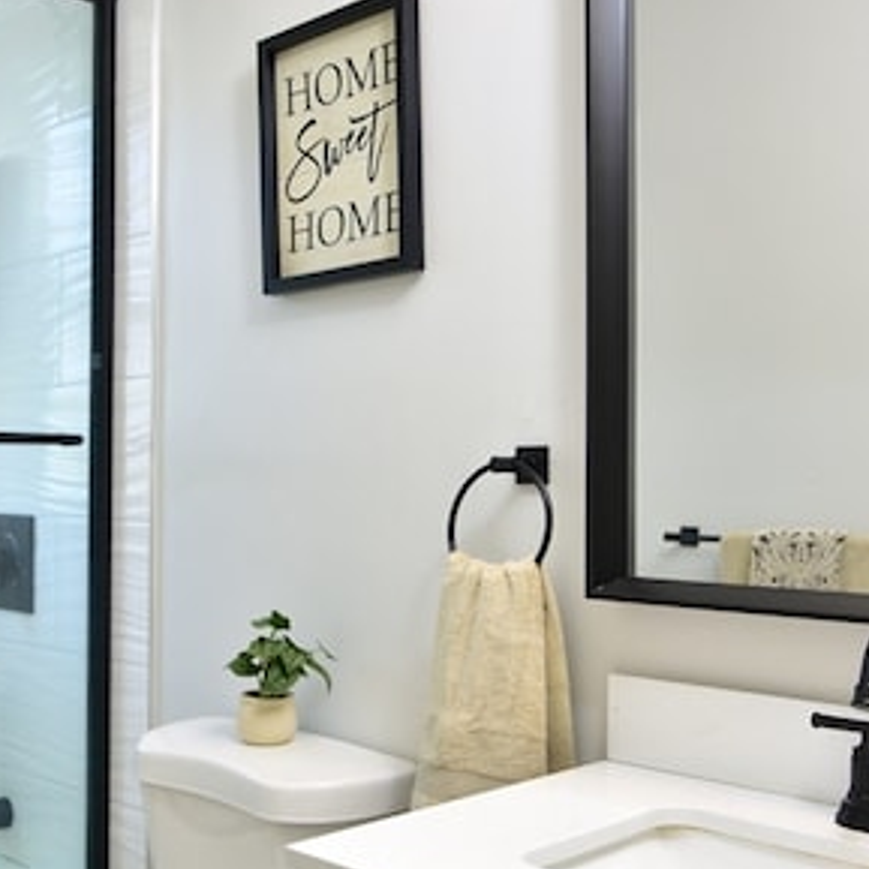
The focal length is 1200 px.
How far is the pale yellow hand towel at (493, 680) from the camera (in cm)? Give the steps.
Edges: (462, 549), (428, 805)
Physical size ≈ 29.1 cm
Apparent size = √((462 − 428)² + (805 − 549)²) = 258 px
Depth = focal length × physical size / apparent size = 1200 × 29.1 / 258 = 135.3 cm
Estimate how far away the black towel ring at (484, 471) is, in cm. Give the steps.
Edges: (536, 464), (536, 565)
Physical size ≈ 12.0 cm
Apparent size = 565 − 464 = 101 px
Depth = focal length × physical size / apparent size = 1200 × 12.0 / 101 = 142.6 cm
